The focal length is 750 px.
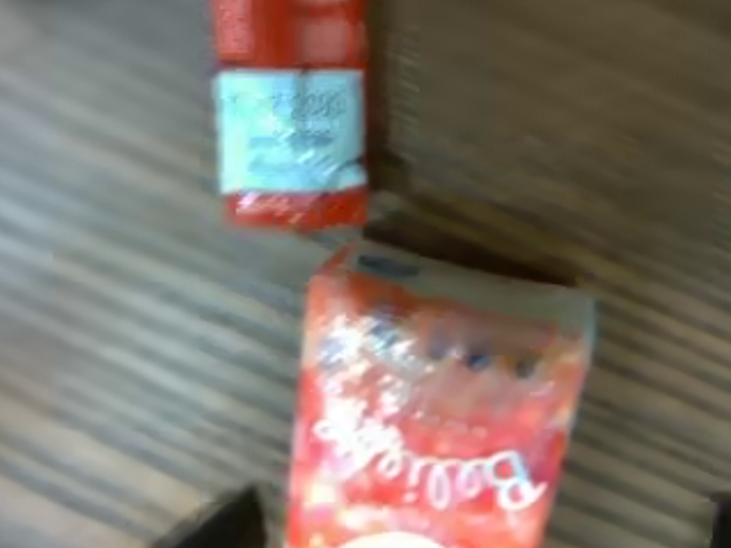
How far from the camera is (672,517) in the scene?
15.8cm

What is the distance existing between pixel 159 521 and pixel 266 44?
0.122 meters

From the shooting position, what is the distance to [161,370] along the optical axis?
182mm

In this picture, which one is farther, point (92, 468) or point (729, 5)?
point (92, 468)

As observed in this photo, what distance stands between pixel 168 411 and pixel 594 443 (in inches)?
3.91

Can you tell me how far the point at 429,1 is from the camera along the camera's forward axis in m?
0.140

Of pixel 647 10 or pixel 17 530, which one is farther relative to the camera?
pixel 17 530

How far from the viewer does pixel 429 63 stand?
14.3 cm

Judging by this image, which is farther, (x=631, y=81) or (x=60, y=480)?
(x=60, y=480)

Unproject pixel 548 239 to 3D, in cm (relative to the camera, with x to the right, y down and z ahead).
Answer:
(3.7, -0.7, 14.7)

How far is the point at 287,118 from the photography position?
0.472 ft

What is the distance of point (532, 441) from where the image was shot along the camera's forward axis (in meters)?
0.128

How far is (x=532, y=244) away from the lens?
0.148 metres

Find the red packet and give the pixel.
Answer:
(436, 448)

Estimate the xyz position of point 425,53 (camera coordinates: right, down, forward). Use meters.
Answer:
(0.012, -0.043, 0.143)

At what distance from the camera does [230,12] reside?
0.141 metres

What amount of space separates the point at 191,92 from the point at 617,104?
8.7 centimetres

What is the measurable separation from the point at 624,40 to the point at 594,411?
77 mm
